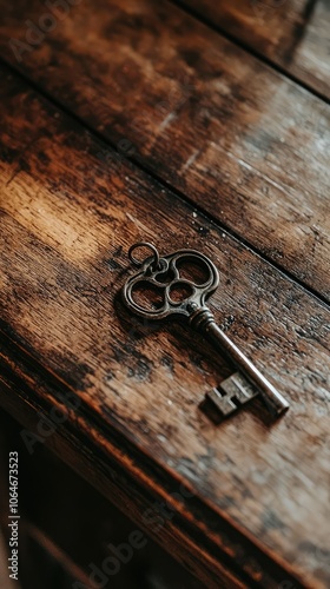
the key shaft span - 45 mm
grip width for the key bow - 33 mm
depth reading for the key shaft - 309 mm
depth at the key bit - 306 mm
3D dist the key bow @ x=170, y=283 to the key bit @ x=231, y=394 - 44 mm
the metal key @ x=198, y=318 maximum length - 73 mm
